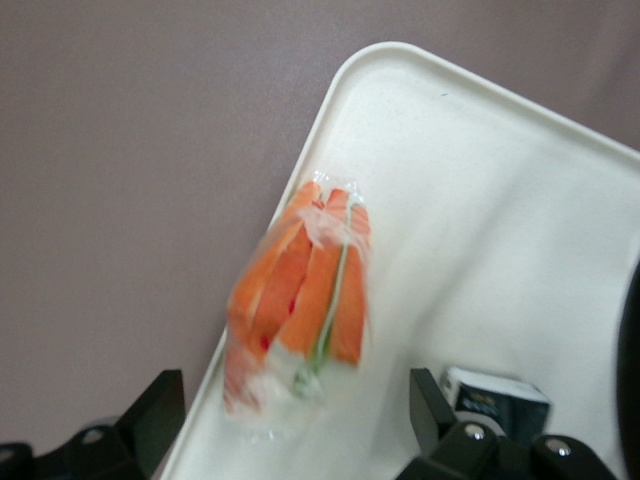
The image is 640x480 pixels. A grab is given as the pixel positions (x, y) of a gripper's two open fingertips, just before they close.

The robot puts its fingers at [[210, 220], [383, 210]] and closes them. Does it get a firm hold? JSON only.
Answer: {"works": false, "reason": "slips"}

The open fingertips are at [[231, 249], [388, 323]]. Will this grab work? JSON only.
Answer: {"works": true}

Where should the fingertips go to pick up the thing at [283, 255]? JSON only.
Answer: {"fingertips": [[210, 308], [381, 343]]}

